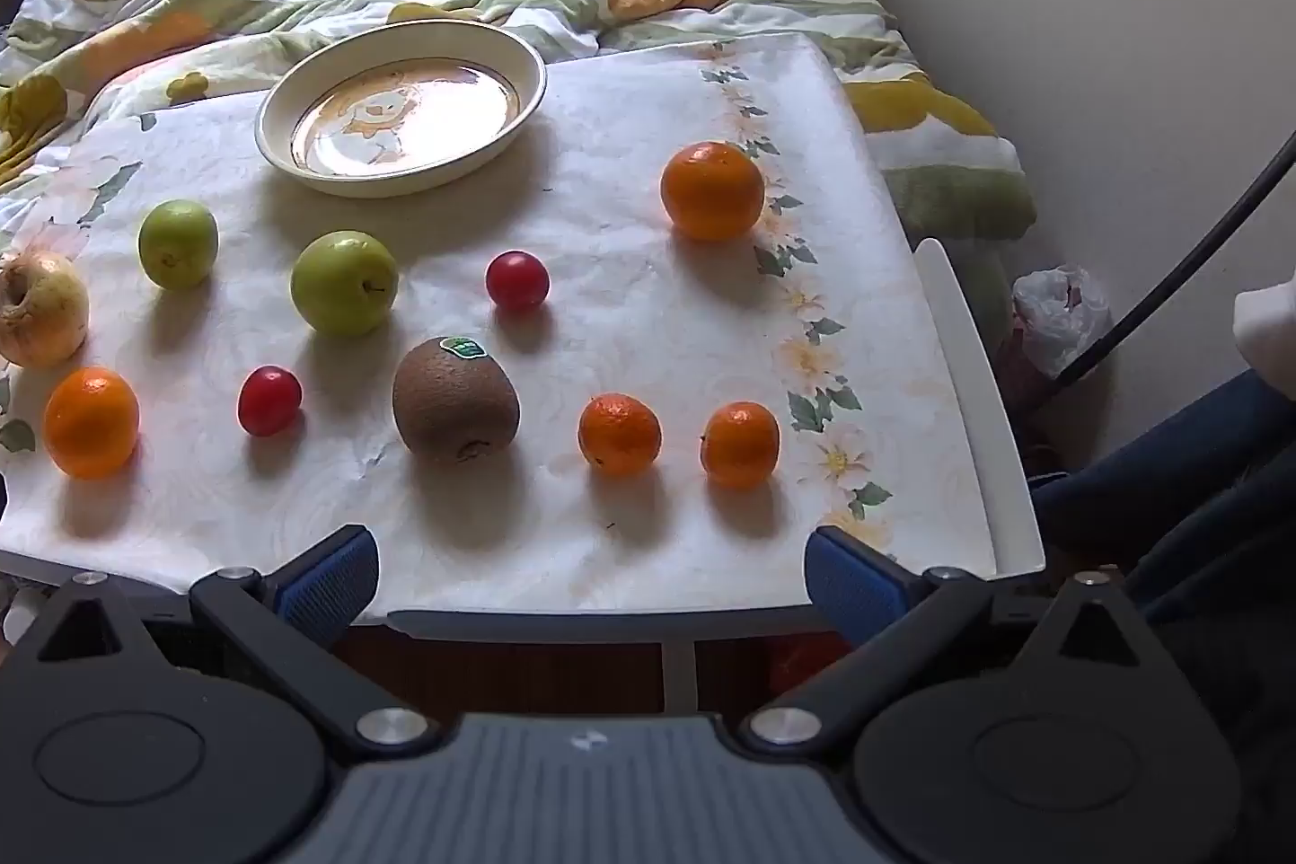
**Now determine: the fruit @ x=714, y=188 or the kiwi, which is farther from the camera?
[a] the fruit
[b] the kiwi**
a

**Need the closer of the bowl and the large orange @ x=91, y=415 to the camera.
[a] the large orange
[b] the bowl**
a

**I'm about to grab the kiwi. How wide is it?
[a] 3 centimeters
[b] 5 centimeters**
b

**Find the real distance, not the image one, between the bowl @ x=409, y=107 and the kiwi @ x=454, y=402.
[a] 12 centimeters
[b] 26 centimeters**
b

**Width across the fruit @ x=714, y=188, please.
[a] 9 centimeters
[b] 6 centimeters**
b

